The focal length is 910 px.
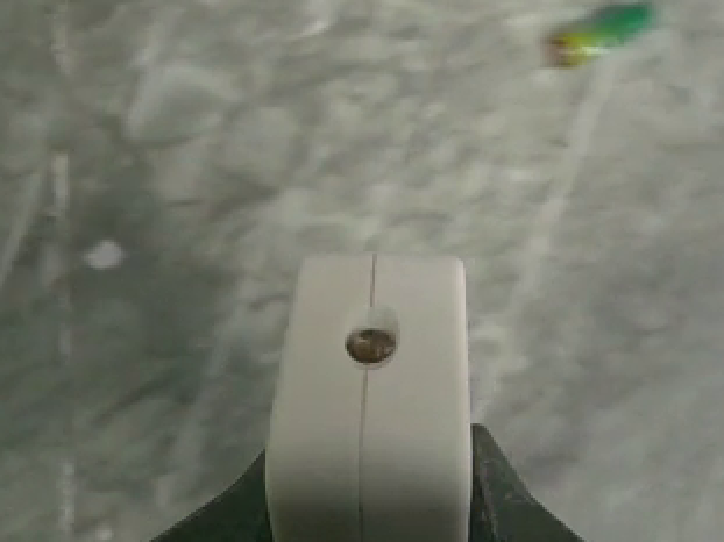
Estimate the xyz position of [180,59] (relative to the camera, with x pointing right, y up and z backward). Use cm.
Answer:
(-3.5, 4.1, -18.6)

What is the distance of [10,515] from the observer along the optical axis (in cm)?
18.1

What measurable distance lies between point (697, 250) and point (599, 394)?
0.259 feet

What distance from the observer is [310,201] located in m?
0.217

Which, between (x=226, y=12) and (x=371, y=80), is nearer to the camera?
(x=226, y=12)

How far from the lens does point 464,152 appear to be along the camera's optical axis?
250 millimetres

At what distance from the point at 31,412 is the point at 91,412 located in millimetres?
13

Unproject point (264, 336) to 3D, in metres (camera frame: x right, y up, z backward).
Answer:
(-0.022, -0.016, -0.216)

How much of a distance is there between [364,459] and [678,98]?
0.908 feet

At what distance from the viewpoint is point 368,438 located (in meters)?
0.087

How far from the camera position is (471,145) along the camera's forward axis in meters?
0.252

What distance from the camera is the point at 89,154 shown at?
0.177m

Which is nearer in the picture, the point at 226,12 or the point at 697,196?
the point at 226,12

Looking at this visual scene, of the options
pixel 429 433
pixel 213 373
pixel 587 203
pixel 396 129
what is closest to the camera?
pixel 429 433

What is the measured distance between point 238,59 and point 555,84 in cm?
11.4

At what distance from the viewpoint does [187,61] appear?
0.614ft

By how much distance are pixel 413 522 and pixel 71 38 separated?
0.394 ft

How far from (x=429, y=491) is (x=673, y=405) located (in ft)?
1.073

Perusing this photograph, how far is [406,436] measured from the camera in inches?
3.44

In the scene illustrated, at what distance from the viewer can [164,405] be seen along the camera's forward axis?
0.659ft

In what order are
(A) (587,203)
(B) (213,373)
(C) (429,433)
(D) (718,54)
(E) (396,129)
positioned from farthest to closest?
(D) (718,54)
(A) (587,203)
(E) (396,129)
(B) (213,373)
(C) (429,433)

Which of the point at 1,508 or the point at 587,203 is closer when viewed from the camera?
the point at 1,508

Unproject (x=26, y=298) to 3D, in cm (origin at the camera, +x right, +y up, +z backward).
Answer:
(-6.2, -0.5, -17.5)
